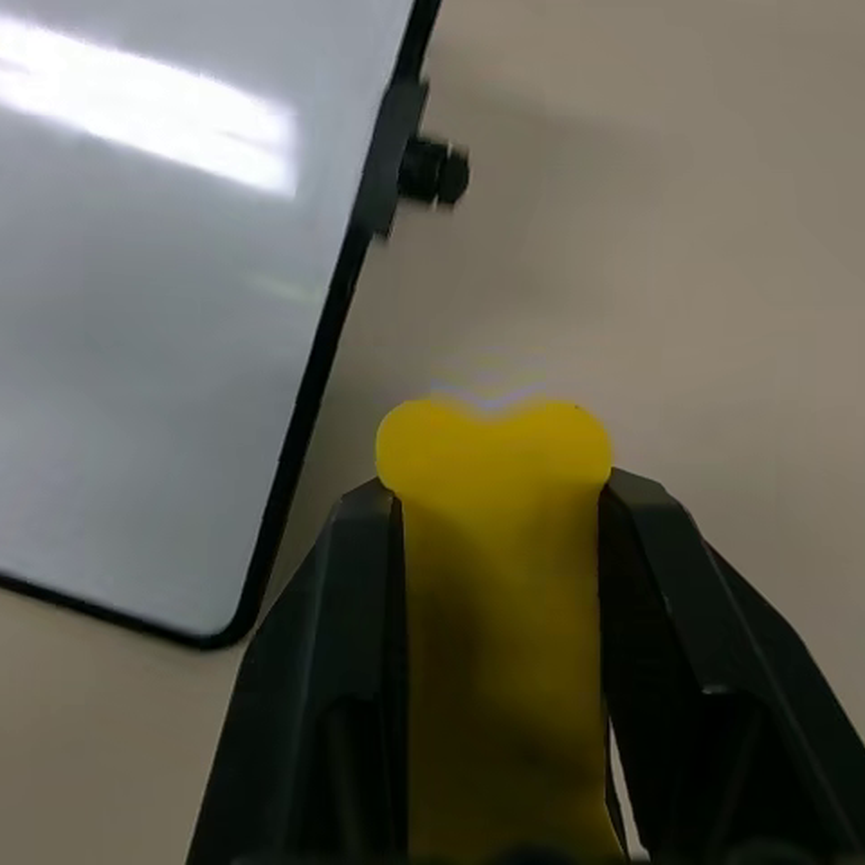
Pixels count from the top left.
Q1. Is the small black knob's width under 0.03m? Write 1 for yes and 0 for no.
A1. 1

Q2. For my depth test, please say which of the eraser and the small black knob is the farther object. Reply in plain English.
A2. The small black knob is further.

